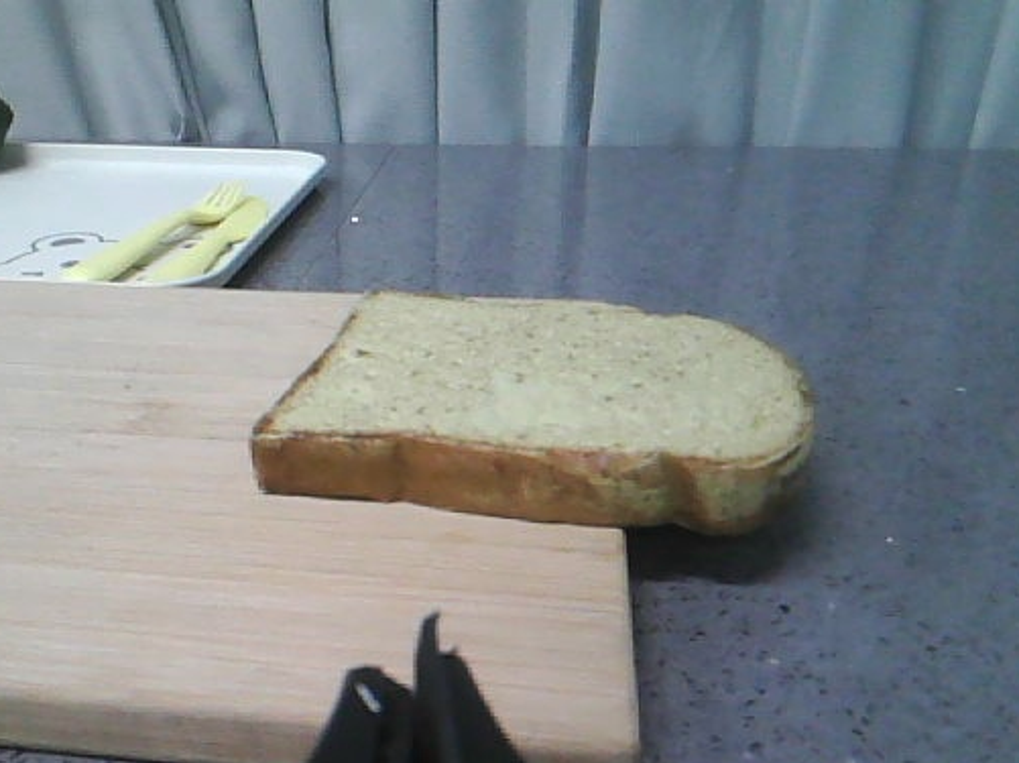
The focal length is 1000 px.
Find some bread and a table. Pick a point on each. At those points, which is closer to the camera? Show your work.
Bread: pixel (540, 405), depth: about 27.5 cm
Table: pixel (887, 674), depth: about 22.5 cm
Depths: 22.5 < 27.5
Answer: table
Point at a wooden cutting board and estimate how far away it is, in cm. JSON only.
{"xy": [51, 511], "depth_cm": 26.1}
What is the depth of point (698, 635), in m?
0.238
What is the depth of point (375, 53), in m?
0.708
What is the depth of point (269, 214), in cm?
52.3
